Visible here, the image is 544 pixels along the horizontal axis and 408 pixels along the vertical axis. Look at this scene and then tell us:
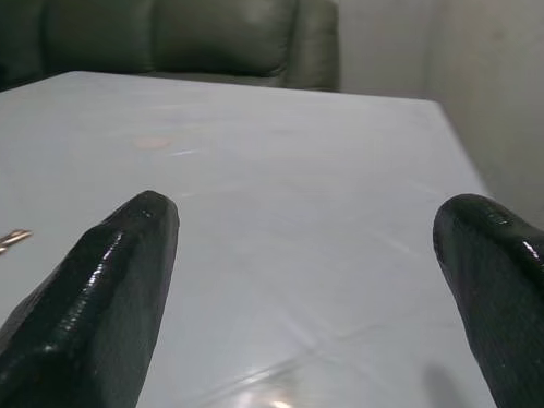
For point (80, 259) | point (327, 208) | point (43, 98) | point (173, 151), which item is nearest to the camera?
point (80, 259)

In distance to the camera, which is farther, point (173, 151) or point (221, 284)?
point (173, 151)

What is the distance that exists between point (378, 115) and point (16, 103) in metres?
0.656

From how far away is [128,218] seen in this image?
82 mm

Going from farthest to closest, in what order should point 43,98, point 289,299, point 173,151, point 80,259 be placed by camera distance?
1. point 43,98
2. point 173,151
3. point 289,299
4. point 80,259

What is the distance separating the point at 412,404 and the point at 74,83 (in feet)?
2.890

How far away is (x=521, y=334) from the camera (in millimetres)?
71

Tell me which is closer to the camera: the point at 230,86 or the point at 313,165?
the point at 313,165

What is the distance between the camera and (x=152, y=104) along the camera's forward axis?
80.6cm

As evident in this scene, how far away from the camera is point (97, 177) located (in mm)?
449

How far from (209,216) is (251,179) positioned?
0.090 m

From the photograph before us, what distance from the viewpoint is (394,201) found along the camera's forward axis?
41.7 centimetres

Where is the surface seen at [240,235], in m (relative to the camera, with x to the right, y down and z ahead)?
(-0.025, 0.024, 0.354)

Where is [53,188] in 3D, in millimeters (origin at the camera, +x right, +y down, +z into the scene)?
(-210, -15, 424)

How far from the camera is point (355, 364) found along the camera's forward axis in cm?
23.5

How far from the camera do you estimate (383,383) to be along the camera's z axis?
0.224 metres

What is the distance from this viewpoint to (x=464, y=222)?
89 millimetres

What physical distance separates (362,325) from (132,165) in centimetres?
32.1

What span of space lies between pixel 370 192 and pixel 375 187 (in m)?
0.018

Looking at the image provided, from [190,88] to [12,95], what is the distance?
13.04 inches

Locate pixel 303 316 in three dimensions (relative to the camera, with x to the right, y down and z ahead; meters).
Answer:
(0.019, 0.067, 0.267)

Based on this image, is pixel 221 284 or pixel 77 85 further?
pixel 77 85

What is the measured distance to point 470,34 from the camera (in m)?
0.980
